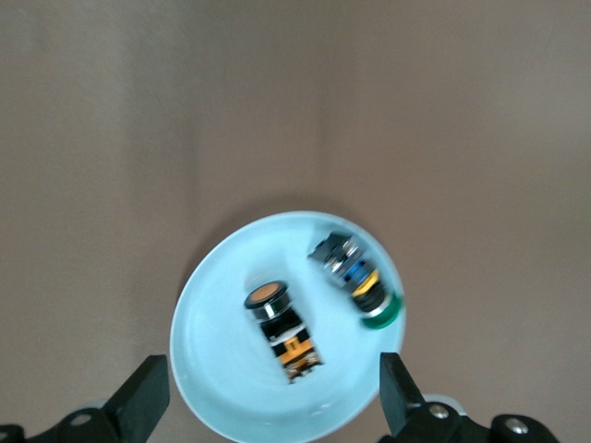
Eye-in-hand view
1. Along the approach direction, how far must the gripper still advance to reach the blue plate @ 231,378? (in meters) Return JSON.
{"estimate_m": 0.109}
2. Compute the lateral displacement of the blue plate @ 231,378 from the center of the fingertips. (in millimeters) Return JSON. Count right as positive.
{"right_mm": -42}
